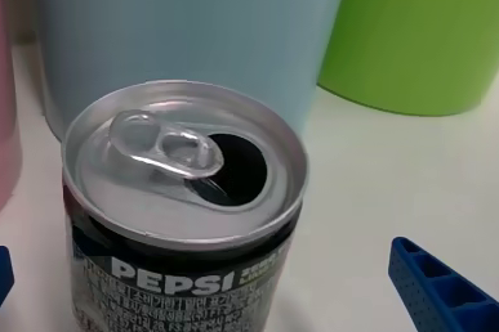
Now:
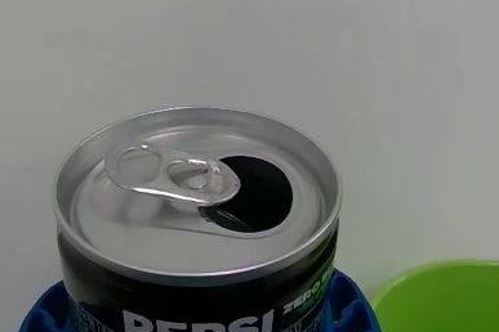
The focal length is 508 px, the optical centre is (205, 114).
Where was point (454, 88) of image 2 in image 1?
out of view
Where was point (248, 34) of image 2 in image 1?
out of view
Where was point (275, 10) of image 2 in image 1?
out of view
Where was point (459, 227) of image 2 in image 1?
out of view
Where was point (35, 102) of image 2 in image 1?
out of view
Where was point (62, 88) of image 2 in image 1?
out of view
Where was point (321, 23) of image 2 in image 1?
out of view
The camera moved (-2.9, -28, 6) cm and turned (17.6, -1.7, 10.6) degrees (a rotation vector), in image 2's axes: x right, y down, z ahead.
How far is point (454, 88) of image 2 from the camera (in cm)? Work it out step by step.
Same point in image 1: out of view, so can't triangulate
Estimated depth: about 30.2 cm
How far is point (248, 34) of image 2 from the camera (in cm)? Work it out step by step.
Same point in image 1: out of view, so can't triangulate
Estimated depth: about 24.6 cm
